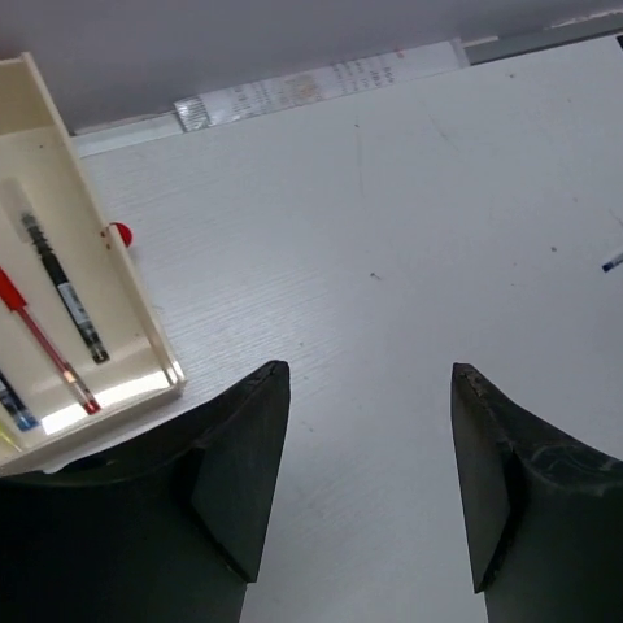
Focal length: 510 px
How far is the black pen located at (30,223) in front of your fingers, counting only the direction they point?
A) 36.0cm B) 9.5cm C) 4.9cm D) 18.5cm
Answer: D
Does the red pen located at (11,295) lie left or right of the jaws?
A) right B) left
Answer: B
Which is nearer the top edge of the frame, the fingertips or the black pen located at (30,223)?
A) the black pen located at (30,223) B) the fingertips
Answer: A
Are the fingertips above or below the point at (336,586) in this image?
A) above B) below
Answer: A
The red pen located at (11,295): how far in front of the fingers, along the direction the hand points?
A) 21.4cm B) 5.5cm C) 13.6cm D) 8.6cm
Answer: C
